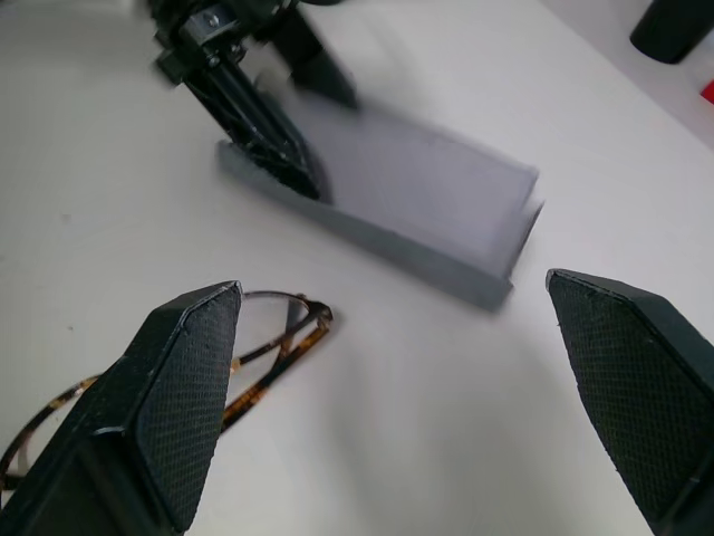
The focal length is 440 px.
Q1. Figure out whether the point at x=282, y=147 or the point at x=658, y=338 is nearer the camera.
A1. Should be the point at x=658, y=338.

Q2. As seen in the photo, which lies farther from the camera: the point at x=157, y=455 or the point at x=432, y=293?
A2. The point at x=432, y=293, by depth.

Q3. So how far is the point at x=157, y=455 from the point at x=432, y=293? [mm]
A3. 170 mm or so.

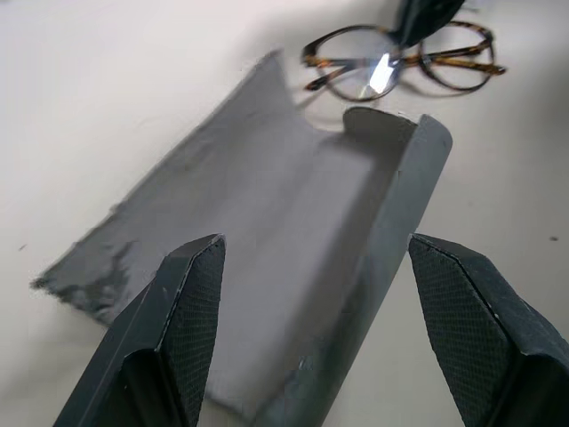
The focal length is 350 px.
Q4. Figure out whether the point at x=420, y=191 or the point at x=415, y=89 is nearer the camera.
A4. Should be the point at x=420, y=191.

Q5. As seen in the photo, which lies farther from the camera: the point at x=348, y=62 or the point at x=25, y=244?
A5. The point at x=348, y=62, by depth.

Q6. So how far is the point at x=432, y=262 from the point at x=450, y=62? [mm]
A6. 195 mm or so.

